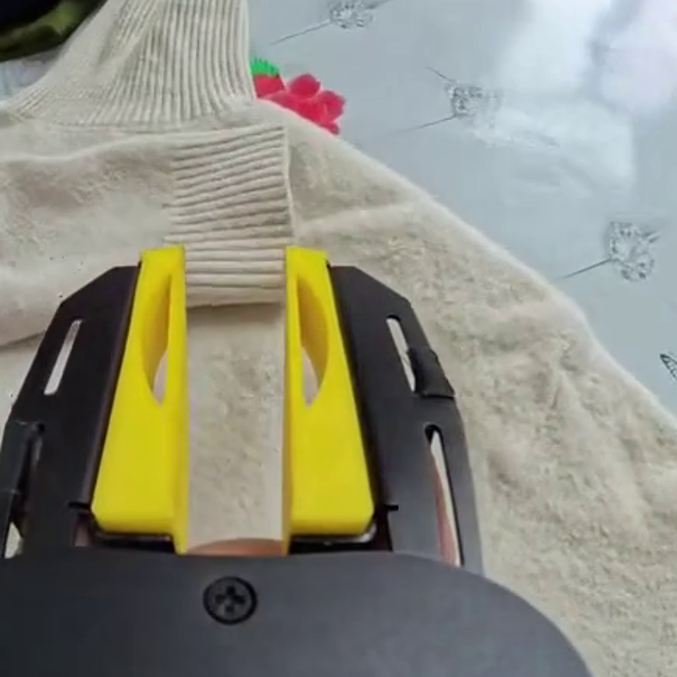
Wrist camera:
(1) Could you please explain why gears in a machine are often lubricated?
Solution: Lubrication reduces friction and wear between the gear teeth.
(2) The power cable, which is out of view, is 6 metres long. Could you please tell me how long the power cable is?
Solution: 6 metres
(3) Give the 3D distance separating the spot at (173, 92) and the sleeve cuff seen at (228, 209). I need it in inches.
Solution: 4.1
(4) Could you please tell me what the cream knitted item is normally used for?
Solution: Keeping the wearer warm
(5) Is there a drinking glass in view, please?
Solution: No, there is no drinking glass in view.
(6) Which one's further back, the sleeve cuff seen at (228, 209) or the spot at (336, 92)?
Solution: spot at (336, 92)
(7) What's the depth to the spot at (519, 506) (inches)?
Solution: 7.0
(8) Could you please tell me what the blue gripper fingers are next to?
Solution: The gripper fingers are yellow, not blue; they're by a ribbed cuff.
